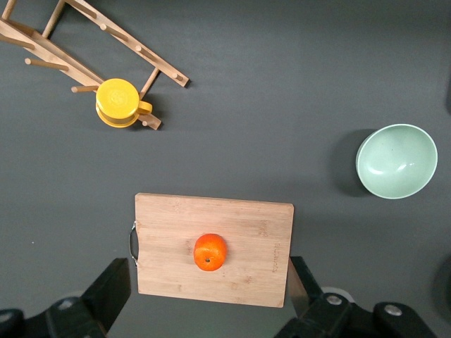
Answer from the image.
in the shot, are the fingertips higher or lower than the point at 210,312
higher

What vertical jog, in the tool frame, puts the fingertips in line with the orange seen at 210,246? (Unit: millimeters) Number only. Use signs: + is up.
-116

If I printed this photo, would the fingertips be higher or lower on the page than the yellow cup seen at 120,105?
lower

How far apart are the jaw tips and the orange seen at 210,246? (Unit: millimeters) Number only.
378

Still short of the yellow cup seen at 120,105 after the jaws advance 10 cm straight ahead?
yes

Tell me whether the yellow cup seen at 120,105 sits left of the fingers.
yes

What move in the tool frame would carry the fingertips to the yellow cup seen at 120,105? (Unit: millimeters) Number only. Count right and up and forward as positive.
-167, 145, 296

